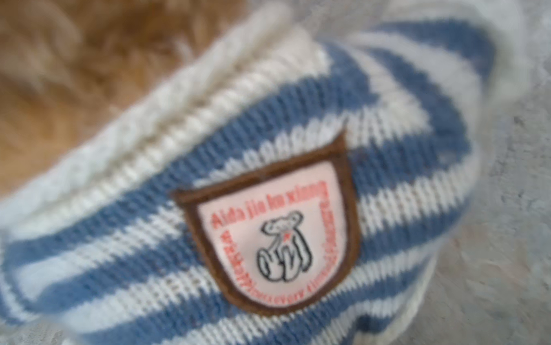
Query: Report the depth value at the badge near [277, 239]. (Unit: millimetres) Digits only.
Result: 58
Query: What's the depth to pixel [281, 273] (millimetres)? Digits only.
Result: 60
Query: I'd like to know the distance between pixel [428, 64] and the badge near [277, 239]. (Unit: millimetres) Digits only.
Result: 50
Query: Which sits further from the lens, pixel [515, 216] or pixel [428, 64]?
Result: pixel [515, 216]
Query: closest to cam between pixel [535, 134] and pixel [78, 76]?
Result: pixel [78, 76]
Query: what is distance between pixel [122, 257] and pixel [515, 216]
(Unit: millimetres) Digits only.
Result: 152
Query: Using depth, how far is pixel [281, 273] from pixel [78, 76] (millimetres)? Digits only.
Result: 53
